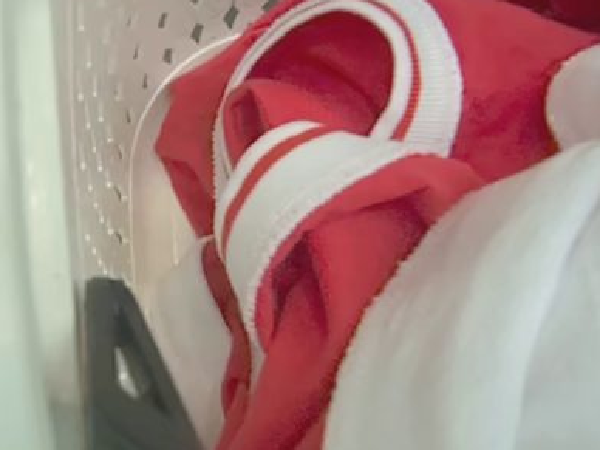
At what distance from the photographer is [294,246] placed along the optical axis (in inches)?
6.03

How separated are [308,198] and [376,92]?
0.04 metres

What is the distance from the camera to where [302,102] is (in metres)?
0.17

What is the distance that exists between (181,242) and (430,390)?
0.09 m

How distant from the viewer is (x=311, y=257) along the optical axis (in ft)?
0.50

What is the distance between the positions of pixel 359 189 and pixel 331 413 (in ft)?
0.14

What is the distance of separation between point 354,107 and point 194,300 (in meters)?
0.06

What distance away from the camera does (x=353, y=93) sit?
0.567 feet

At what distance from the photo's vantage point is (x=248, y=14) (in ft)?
0.68

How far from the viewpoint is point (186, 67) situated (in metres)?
0.20

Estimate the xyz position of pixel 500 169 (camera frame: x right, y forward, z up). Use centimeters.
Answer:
(4.1, 18.5, 1.1)

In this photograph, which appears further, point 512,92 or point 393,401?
point 512,92

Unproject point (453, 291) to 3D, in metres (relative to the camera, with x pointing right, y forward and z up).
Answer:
(0.025, 0.142, -0.012)

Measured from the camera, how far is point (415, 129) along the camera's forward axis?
0.17 meters

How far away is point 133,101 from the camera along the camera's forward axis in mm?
186

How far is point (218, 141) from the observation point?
0.571 feet

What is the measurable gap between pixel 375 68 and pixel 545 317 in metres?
0.06

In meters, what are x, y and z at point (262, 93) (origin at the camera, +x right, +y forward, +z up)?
(-0.008, 0.167, 0.027)

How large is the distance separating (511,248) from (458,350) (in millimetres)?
21
